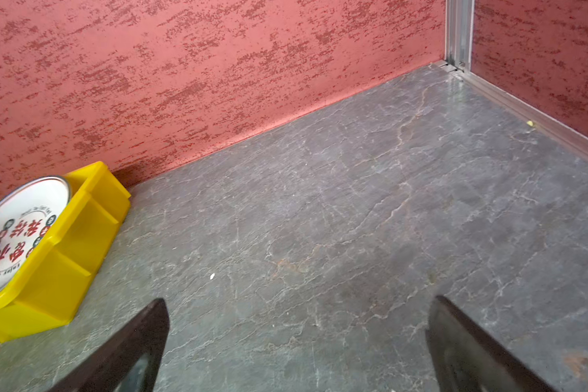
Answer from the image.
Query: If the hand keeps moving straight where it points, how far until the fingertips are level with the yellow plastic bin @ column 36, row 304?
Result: 16.7 cm
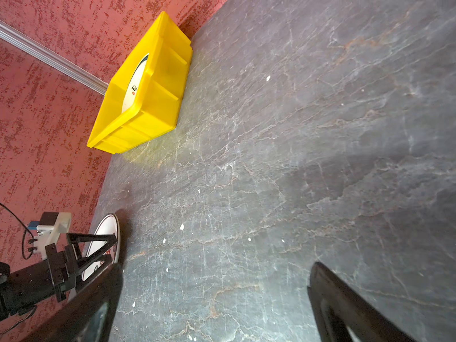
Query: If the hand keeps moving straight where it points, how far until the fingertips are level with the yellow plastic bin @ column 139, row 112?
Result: 30.9 cm
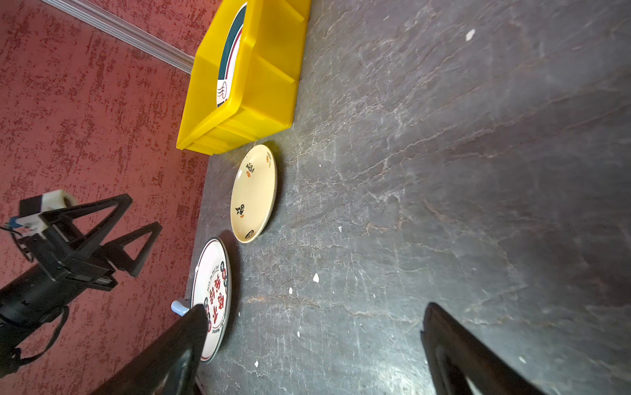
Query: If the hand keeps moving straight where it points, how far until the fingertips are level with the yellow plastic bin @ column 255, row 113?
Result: 24.5 cm
